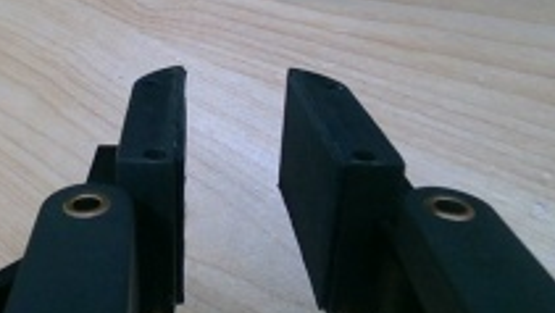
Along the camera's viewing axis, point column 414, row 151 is 16.1 cm out.
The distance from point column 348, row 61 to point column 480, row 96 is 3.8 cm.
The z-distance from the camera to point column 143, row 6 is 19.4 cm.
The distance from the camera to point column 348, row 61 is 17.8 cm.
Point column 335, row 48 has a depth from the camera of 18.1 cm.
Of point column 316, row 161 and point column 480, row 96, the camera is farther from point column 480, row 96.
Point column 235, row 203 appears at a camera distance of 15.3 cm.
